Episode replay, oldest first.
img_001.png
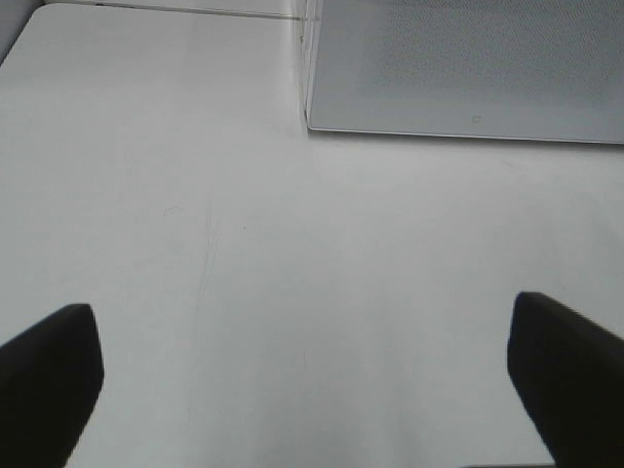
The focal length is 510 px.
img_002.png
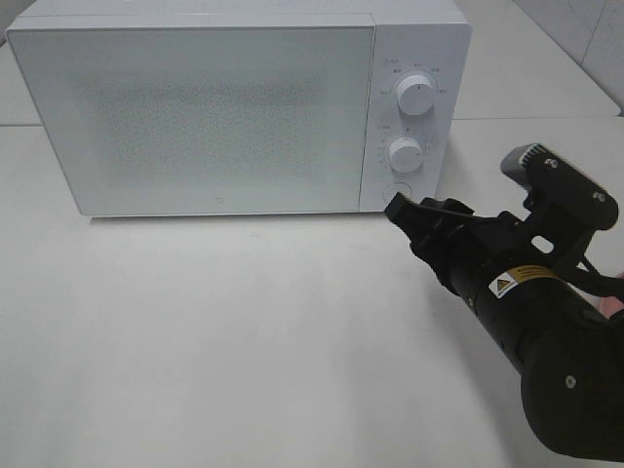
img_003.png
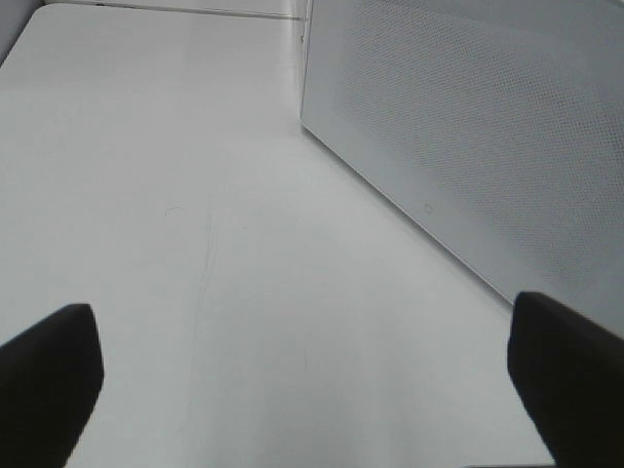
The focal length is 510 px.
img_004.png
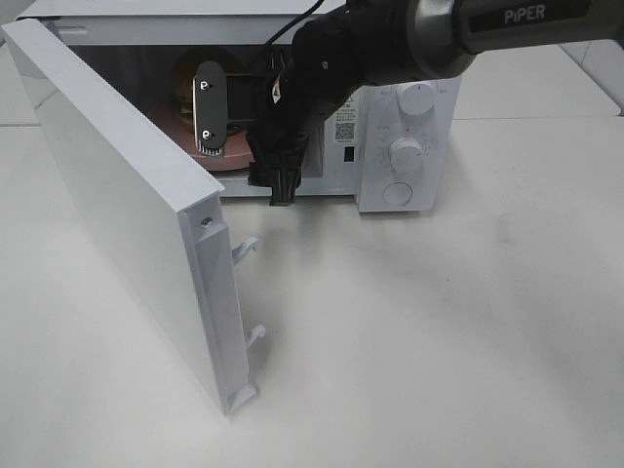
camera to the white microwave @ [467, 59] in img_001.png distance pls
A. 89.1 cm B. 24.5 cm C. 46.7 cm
C.
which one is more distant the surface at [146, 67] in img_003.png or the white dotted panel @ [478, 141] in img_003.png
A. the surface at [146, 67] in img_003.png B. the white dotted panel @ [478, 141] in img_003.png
A.
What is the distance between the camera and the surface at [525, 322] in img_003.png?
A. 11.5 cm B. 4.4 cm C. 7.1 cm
A.
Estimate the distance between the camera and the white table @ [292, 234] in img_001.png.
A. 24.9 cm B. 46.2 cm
B.
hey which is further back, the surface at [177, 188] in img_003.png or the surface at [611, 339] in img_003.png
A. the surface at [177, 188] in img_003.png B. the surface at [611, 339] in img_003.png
A.
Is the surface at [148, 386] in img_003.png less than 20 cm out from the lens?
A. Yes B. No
B.
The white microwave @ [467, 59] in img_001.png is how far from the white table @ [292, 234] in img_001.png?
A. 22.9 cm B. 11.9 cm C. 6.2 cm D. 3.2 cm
A.
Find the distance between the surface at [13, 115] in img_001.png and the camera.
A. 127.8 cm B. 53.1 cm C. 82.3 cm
B.
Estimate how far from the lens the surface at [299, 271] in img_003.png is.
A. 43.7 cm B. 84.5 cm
A.
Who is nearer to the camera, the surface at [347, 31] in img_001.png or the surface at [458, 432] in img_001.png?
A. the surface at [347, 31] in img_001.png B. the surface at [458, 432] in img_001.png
B.
